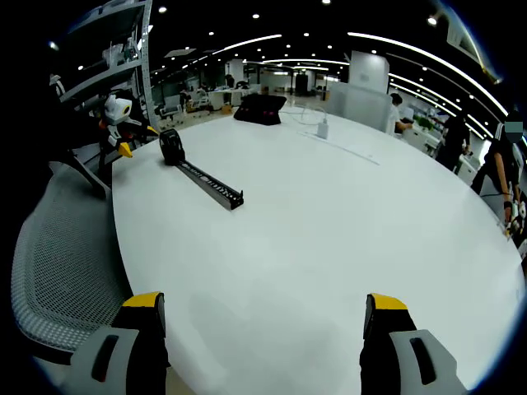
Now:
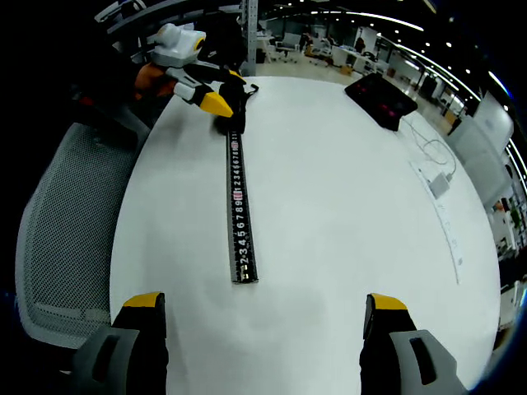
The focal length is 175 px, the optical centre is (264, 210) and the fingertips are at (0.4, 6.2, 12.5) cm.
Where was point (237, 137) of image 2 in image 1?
[184, 161]
